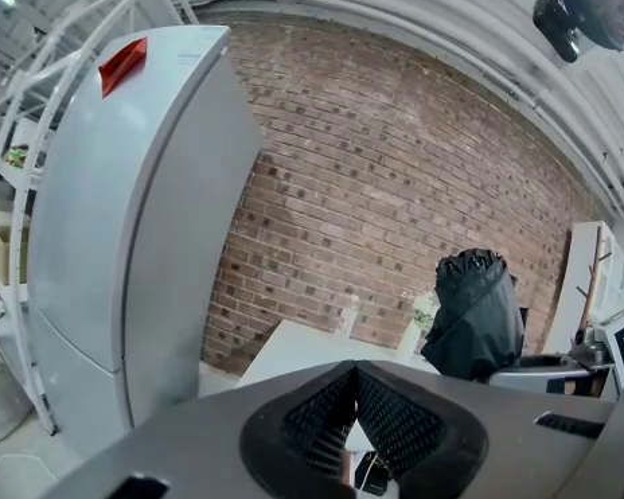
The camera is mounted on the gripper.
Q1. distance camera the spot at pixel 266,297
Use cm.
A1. ~93.0 cm

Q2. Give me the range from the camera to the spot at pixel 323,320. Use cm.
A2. ~91.4 cm

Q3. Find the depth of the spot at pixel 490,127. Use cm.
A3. ~87.4 cm

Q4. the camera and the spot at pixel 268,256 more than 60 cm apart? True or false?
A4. True

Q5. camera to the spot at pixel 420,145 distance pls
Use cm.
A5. ~90.0 cm

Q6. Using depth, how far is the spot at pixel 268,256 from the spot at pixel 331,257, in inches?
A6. ~11.3 in

